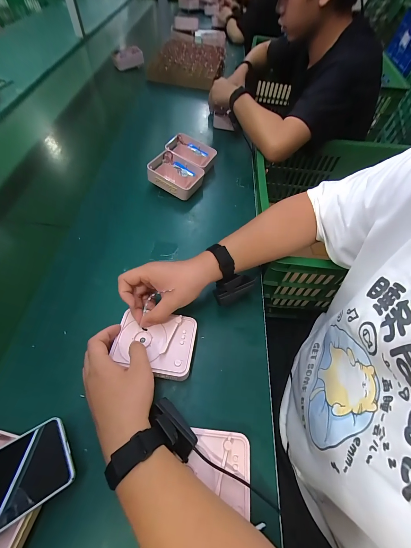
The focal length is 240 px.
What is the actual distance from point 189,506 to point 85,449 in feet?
0.610

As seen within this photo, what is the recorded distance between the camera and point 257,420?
1.200 feet

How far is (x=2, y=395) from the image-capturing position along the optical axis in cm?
40.0

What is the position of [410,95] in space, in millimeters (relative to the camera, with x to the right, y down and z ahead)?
(1069, -931, 1226)

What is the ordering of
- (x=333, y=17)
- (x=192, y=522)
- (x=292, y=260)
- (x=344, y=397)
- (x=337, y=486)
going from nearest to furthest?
(x=192, y=522), (x=337, y=486), (x=344, y=397), (x=292, y=260), (x=333, y=17)

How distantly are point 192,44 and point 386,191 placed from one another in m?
1.361

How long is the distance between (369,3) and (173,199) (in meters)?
2.291

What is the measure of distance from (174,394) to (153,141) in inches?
41.09

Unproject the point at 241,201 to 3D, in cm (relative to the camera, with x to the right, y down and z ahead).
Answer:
(9.6, -19.6, 63.6)

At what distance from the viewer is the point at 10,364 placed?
42.2 cm

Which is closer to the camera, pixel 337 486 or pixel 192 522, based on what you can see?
pixel 192 522

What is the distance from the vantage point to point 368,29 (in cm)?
63.3

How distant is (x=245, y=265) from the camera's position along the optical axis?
41.4cm

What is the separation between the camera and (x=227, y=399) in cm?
37.9

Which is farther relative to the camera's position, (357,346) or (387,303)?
(357,346)

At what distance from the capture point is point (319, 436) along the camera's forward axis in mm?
315

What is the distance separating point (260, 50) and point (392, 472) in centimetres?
112.0

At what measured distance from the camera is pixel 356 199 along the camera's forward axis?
331 millimetres

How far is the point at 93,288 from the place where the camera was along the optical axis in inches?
19.15

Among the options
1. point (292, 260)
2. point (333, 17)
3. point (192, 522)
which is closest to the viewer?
point (192, 522)

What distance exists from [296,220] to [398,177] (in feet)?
0.432

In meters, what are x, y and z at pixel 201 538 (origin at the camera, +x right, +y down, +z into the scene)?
(-0.003, 0.238, 0.212)

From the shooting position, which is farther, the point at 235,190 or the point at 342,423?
the point at 235,190
